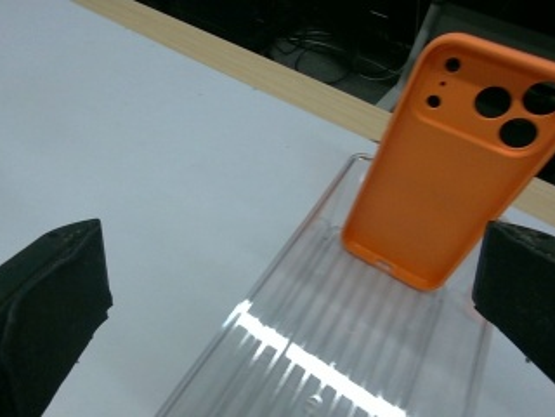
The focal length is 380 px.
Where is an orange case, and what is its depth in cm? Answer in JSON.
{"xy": [457, 162], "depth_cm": 20.4}
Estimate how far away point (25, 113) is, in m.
0.35
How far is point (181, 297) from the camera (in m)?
0.24
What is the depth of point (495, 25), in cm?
133.2
